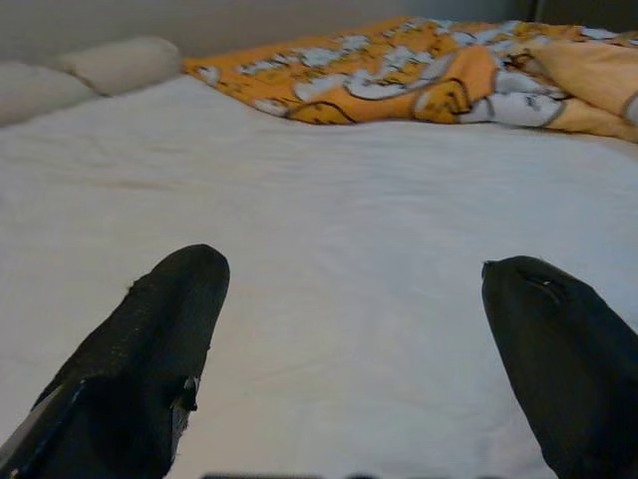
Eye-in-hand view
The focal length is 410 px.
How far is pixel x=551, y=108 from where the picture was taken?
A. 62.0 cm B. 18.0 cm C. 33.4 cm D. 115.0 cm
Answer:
A
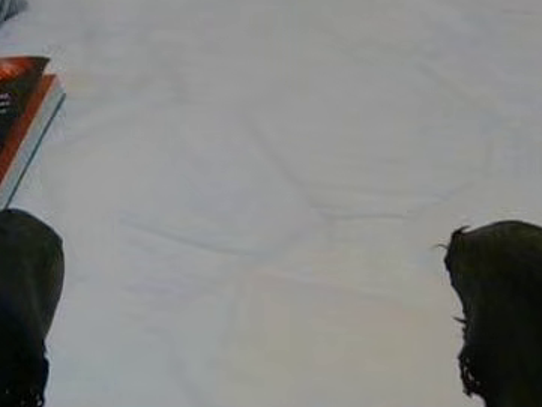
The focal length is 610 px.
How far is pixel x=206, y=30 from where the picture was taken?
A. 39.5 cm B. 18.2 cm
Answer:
A
